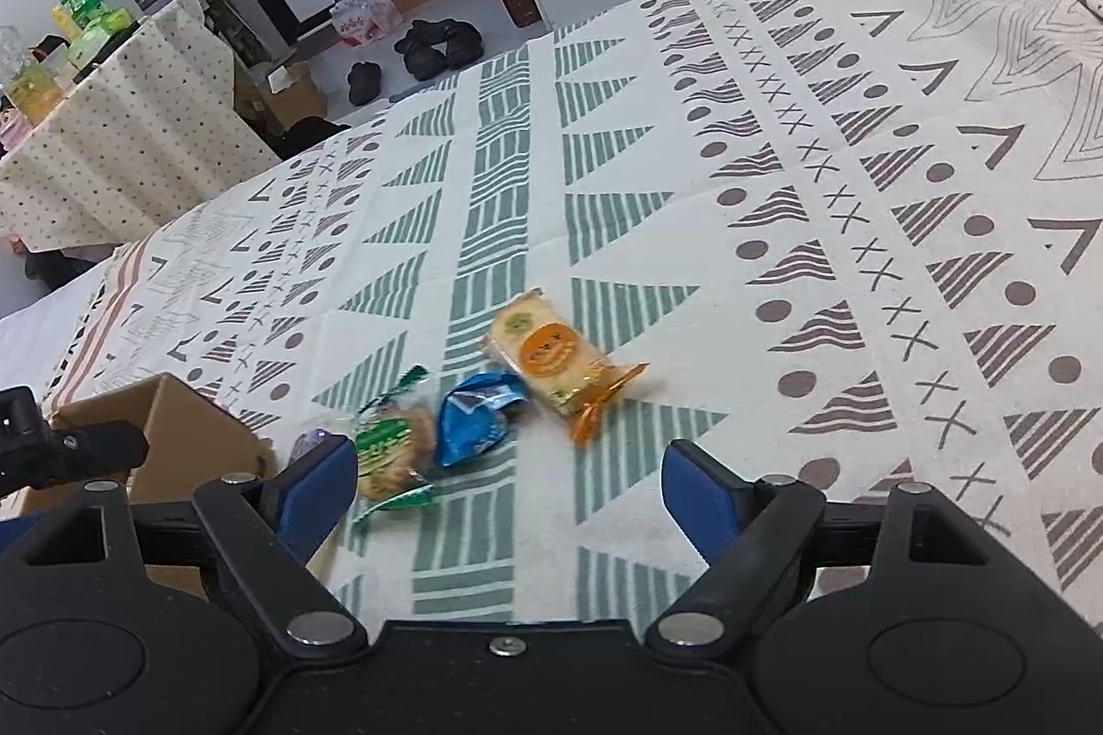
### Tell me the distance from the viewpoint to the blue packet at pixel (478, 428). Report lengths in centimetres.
29.9 cm

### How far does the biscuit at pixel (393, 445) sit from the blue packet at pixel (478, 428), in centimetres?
4.3 cm

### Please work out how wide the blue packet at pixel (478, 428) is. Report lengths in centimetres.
4.8 cm

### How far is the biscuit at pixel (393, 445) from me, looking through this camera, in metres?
0.300 m

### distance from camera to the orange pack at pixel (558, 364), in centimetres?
29.2 cm

